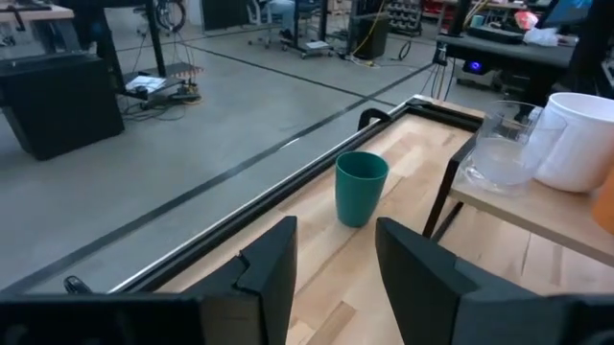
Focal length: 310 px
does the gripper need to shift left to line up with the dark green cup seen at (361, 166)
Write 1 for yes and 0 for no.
0
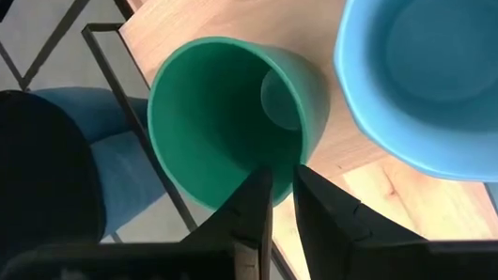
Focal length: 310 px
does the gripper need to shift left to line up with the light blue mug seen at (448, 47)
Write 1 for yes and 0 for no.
0
